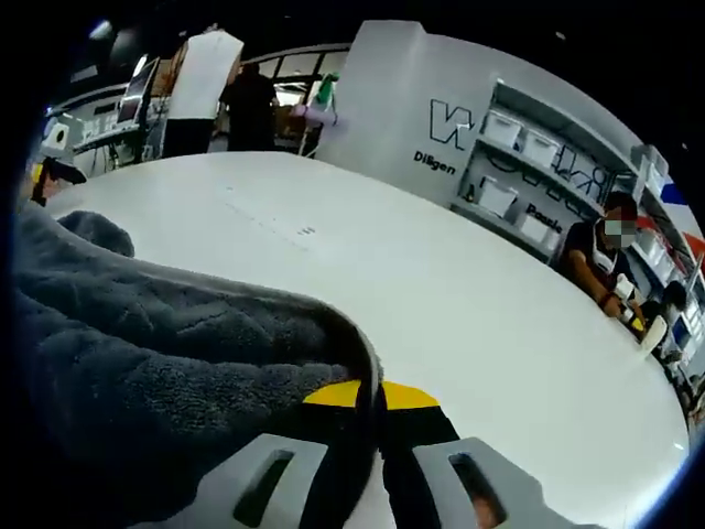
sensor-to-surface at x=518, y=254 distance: 56.8 cm
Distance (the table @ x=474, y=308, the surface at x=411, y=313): 8.8 cm
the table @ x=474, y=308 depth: 23.2 cm
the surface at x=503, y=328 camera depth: 21.3 cm
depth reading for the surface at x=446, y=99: 179.5 cm
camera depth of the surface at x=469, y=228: 58.9 cm
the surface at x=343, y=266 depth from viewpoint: 22.6 cm
